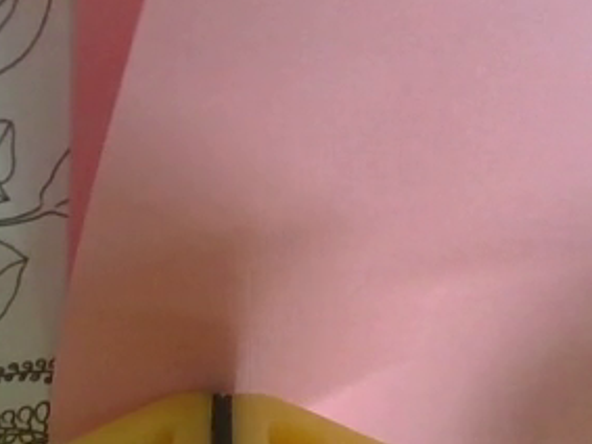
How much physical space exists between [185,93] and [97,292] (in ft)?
0.073

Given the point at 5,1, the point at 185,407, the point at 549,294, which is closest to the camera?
the point at 5,1

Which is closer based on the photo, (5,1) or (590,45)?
(5,1)

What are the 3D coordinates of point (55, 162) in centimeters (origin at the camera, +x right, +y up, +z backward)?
(-2.3, 0.6, -7.5)

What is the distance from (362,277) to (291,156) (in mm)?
20

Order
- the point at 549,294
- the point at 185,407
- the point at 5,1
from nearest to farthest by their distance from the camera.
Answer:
1. the point at 5,1
2. the point at 185,407
3. the point at 549,294

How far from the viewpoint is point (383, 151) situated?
0.091 m

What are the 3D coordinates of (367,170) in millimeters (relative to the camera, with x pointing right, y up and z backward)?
(8, 6, -91)

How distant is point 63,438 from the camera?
0.087 meters

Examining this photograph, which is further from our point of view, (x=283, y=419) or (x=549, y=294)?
(x=549, y=294)

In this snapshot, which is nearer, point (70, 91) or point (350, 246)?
point (70, 91)

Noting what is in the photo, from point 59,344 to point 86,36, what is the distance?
3.1cm

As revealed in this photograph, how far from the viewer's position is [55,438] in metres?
0.086

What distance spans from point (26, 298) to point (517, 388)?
7.5cm

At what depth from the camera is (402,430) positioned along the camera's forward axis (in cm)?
11.4

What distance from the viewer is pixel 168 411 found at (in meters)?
0.086

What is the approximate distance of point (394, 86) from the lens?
0.088 meters

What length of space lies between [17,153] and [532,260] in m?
0.070

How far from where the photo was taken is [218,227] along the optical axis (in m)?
0.085

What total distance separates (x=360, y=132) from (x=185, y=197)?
0.068 ft

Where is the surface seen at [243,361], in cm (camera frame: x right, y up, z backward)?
(-0.6, -1.6, -9.4)

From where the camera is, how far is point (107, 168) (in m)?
0.078

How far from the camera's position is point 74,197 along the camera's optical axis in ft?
0.254
